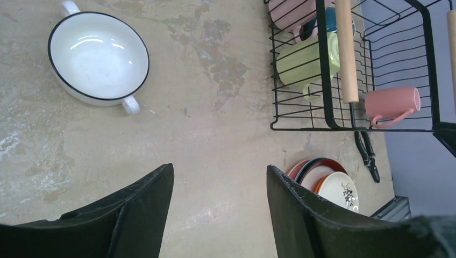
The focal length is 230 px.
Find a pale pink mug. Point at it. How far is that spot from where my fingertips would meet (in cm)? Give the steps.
Where the fingertips would meet: pixel (219, 168), depth ≈ 14.8 cm
Pale pink mug: pixel (391, 103), depth ≈ 56.4 cm
Forward = object depth − fingertip depth = 56.4 − 14.8 = 41.6 cm
Right of the fingertips ≈ 40.2 cm
Down from the fingertips ≈ -8.9 cm
Distance = √(forward² + right² + down²) = √(41.6² + 40.2² + (-8.9)²) = 58.5 cm
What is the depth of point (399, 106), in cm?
55.5
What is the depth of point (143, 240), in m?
0.10
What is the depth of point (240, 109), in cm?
43.9
